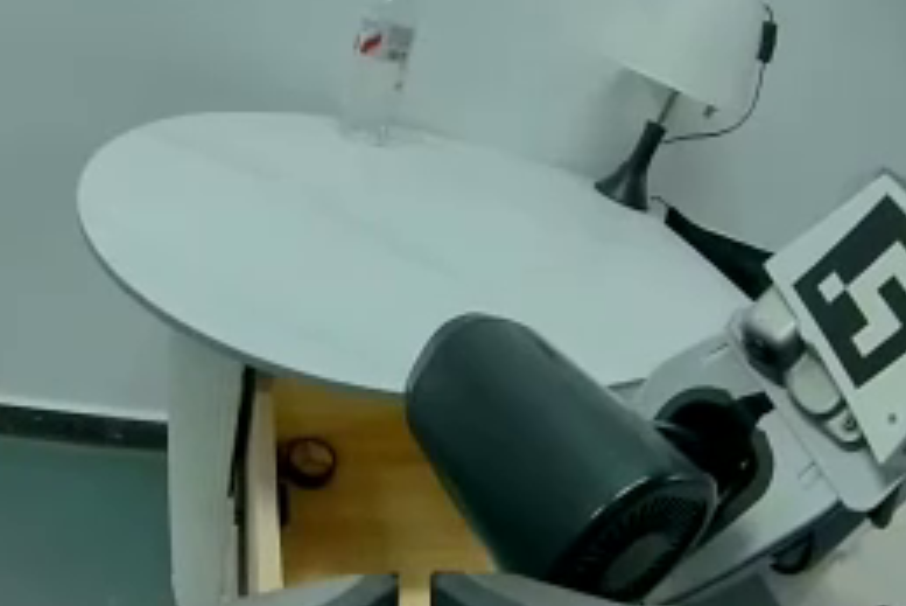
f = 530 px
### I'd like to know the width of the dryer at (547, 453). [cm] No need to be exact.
7

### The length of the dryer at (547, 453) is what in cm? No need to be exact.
12

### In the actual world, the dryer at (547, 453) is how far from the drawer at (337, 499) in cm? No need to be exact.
37

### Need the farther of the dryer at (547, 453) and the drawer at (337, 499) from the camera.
drawer

